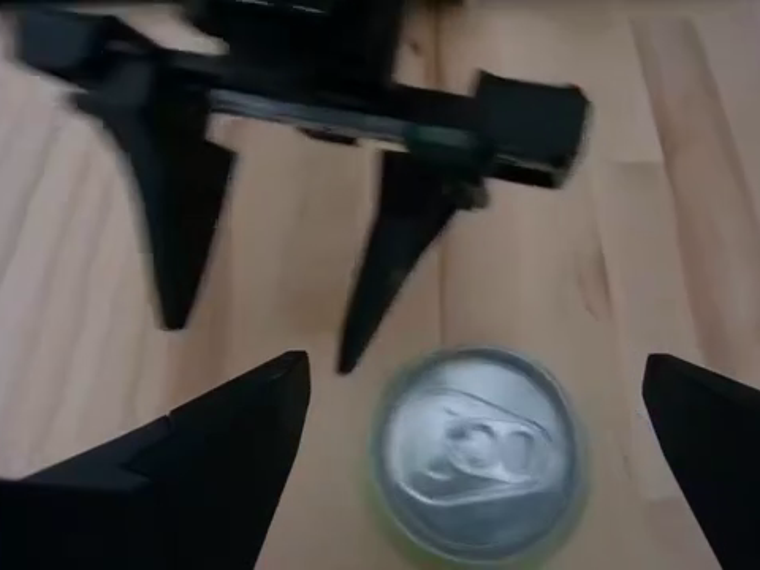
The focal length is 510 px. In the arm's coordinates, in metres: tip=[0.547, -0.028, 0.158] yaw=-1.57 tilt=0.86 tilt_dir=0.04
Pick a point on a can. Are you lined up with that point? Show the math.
Can: at (478, 452)
Spot straight below the gripper: (475, 482)
Gap right in the picture ≈ 0.002 m
Gap up in the picture ≈ 0.013 m
Picture right, in the arm's axes = (cos(yaw), sin(yaw)) = (cos(-1.57), sin(-1.57)) = (0.001, -1.000)
Picture up, in the arm's axes = (-sin(yaw), cos(yaw)) = (1.000, 0.001)
Move = gap right × picture right + gap up × picture up = 0.002 × (0.001, -1.000) + 0.013 × (1.000, 0.001) = (0.013, -0.002) m
Target = tip + move = (0.547, -0.028) + (0.013, -0.002) = (0.560, -0.030) m
Length of the move = √(0.013² + (-0.002)²) = 0.013 m
Lined up (within 0.02 m)? 0.013 < 0.02, so yes
